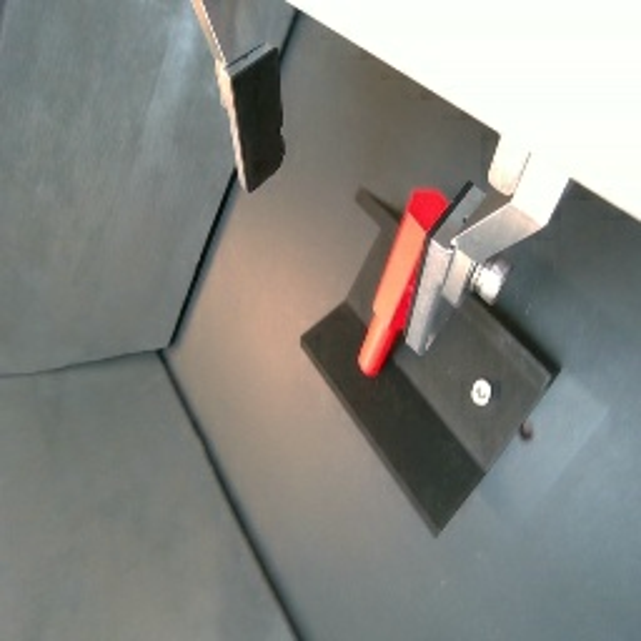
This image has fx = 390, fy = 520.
[request] Please tell me the depth of the point at (93, 492) as seen from the camera. [inches] Digits only.
[reply] 13.7
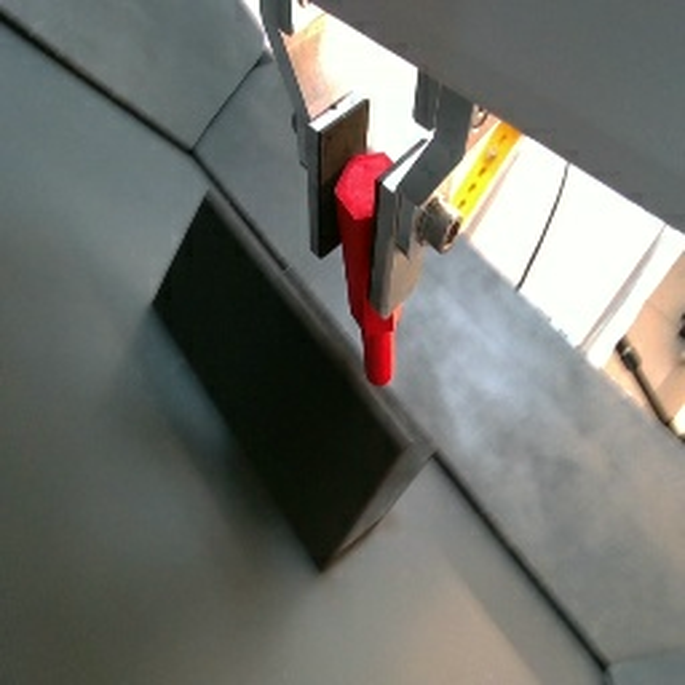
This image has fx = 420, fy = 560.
[request] Please tell me the depth of the point at (608, 579) as seen from the camera. [inches] Digits only.
[reply] 12.9
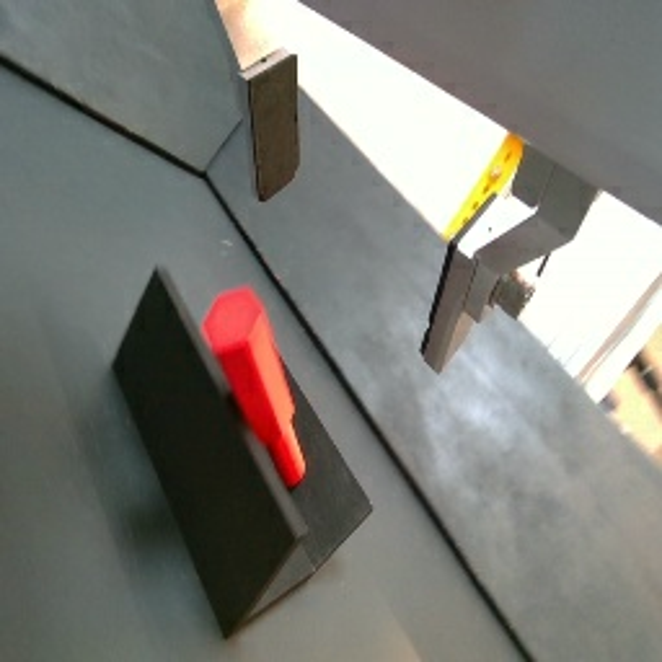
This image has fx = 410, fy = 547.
[request] Please tell me the depth of the point at (570, 195) as seen from the camera. [inches] Digits only.
[reply] 3.3
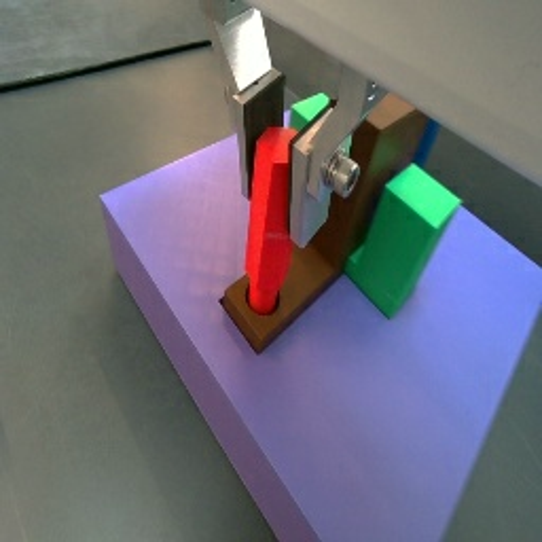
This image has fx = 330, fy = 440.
[request] Please tell me the depth of the point at (500, 424) as seen from the camera. [inches] Digits only.
[reply] 9.2
